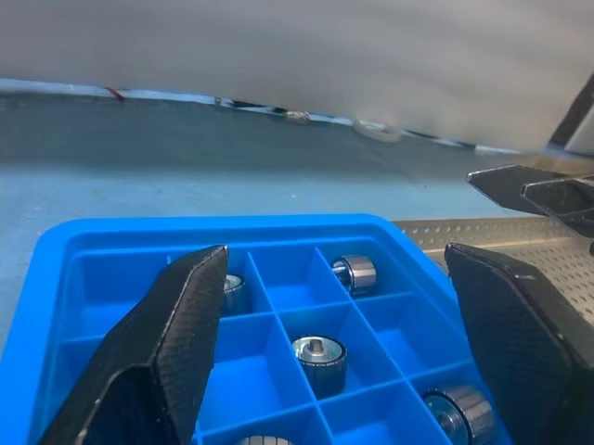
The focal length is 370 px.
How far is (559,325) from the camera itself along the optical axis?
0.206 feet

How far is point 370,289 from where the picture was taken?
25.9 centimetres

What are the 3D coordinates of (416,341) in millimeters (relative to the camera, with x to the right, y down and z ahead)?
(77, 76, 234)

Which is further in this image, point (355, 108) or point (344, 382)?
point (355, 108)

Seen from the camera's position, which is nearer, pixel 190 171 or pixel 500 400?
pixel 500 400

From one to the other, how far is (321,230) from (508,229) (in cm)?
27.6

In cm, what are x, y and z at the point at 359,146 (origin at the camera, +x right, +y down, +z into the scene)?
(10.4, -13.4, 60.8)

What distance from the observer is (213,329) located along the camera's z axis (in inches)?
3.45

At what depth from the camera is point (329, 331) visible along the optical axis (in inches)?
8.69

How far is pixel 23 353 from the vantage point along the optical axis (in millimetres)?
130

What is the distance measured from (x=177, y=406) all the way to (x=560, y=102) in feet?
3.250

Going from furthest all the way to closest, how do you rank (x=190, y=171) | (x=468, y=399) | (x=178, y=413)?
(x=190, y=171), (x=468, y=399), (x=178, y=413)

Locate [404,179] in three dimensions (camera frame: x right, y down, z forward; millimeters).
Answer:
(155, -67, 525)

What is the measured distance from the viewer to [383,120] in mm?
697

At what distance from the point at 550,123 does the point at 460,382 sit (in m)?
0.856

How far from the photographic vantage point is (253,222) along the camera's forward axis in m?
0.241

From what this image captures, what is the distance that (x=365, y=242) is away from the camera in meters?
0.279

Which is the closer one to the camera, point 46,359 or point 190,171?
point 46,359

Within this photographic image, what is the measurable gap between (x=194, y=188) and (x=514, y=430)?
1.120 ft

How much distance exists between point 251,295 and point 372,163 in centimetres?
38.3

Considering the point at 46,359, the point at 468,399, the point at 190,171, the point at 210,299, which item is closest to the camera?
the point at 210,299

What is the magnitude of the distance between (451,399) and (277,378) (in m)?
0.089

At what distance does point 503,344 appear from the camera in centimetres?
7.5
